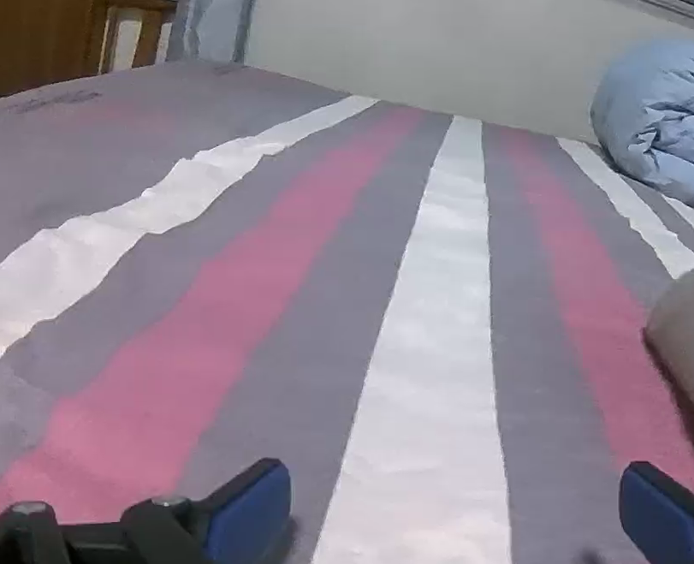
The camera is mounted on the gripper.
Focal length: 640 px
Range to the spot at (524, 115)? 164.4 cm
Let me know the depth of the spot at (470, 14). 158.0 cm
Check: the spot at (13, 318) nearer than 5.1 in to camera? no
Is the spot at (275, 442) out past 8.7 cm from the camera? yes
